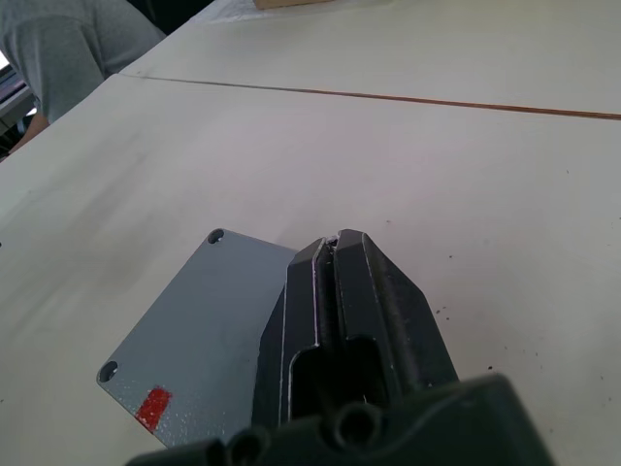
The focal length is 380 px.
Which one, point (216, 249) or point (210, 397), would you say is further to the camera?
point (216, 249)

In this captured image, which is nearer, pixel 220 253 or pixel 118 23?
pixel 220 253

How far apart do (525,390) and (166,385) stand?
11.3 cm

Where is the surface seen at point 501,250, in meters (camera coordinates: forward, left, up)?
(0.161, -0.081, -0.009)

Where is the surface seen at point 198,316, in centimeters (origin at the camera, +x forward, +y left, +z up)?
(12.1, 3.6, -2.7)

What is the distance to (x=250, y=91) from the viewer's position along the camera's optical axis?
1.157ft

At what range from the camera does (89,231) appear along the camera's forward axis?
1.001ft

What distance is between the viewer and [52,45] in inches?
32.46

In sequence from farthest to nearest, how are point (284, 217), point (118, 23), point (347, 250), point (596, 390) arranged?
point (118, 23), point (284, 217), point (596, 390), point (347, 250)

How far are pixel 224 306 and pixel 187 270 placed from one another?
26 mm

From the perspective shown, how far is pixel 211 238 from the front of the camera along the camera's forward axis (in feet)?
0.478

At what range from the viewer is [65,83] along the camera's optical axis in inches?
33.55

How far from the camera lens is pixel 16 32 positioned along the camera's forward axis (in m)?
0.816

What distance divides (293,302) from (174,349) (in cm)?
5.9

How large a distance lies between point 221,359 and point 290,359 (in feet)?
0.167

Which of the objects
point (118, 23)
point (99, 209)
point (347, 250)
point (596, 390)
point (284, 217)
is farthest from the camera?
point (118, 23)

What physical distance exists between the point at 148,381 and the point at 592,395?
0.138 metres

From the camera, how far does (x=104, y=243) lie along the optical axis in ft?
0.943

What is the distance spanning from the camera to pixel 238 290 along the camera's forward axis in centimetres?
12.3

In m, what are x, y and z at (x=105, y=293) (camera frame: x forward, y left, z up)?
(0.251, 0.137, -0.042)

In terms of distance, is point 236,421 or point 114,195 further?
point 114,195

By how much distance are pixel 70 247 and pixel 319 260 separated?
289mm

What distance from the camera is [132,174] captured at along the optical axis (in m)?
0.341
